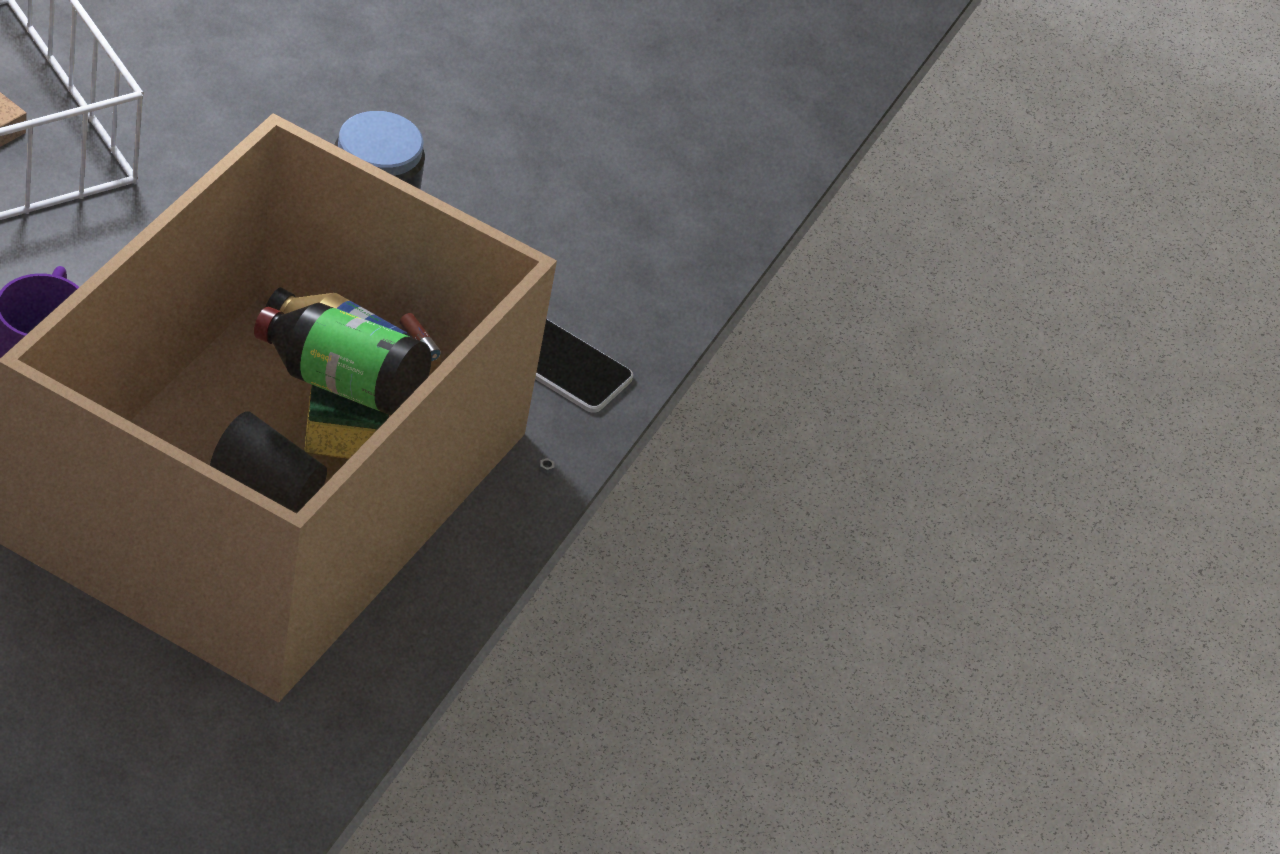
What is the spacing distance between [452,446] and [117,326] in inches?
12.10

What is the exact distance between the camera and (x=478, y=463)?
3.230 meters

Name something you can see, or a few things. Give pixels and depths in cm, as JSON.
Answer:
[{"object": "battery", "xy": [419, 333], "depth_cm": 317.5}, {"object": "cup", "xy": [268, 462], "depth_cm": 315.7}]

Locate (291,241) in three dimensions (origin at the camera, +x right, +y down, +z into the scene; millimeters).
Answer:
(-319, -170, 3306)

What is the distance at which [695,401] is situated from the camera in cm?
428.0

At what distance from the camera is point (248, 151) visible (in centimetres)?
319.7

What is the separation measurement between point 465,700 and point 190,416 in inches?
29.50

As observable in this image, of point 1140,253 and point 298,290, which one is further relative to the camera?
point 1140,253

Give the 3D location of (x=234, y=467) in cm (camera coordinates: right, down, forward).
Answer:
(-35.5, 3.5, 316.3)

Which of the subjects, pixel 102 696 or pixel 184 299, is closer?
pixel 102 696

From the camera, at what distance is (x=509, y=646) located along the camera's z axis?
397.2 cm

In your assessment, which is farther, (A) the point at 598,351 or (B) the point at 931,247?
(B) the point at 931,247

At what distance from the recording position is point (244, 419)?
10.418 feet

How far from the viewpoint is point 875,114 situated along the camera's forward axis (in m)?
3.704

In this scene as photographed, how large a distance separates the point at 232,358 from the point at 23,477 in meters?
0.324

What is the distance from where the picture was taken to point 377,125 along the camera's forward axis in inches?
133.99

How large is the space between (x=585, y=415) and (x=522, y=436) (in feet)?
0.223

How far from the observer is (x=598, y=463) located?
330.1 centimetres
